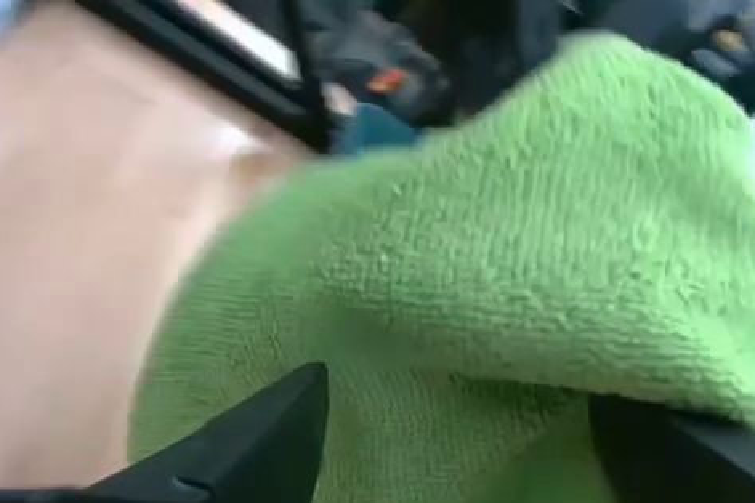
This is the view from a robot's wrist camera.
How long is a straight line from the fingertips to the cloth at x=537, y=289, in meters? 0.034 m from the fingertips.
